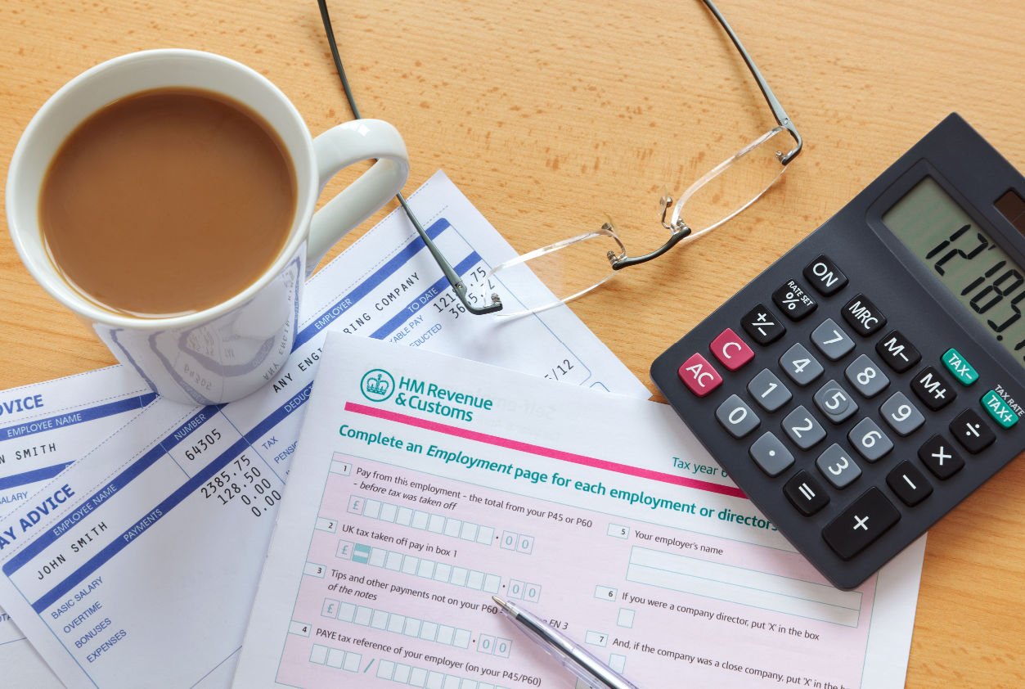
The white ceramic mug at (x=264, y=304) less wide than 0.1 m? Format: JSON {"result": true}
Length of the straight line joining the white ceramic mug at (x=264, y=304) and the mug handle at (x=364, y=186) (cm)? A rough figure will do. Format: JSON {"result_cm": 5}
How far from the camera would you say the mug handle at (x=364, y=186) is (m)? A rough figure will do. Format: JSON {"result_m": 0.33}
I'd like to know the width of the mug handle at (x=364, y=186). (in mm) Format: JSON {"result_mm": 25}
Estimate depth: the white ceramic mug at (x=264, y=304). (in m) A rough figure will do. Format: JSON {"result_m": 0.32}
